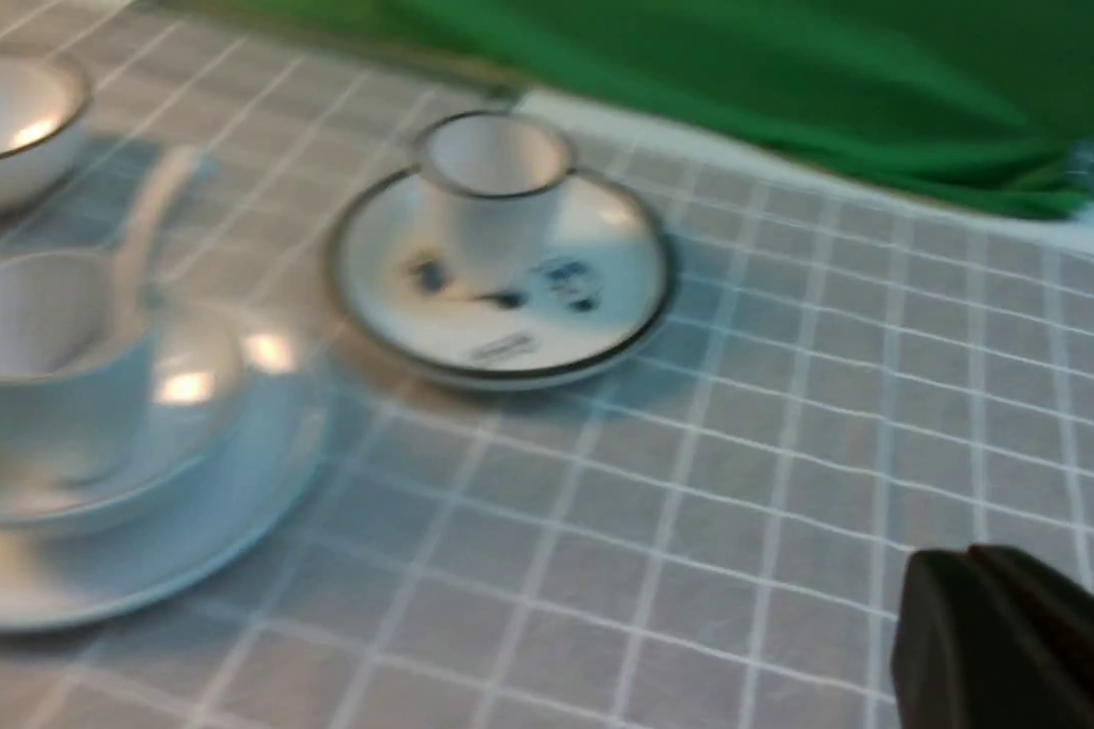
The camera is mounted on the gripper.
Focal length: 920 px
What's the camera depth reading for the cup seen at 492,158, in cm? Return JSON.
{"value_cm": 48.0}
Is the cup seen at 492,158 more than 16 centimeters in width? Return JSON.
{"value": false}
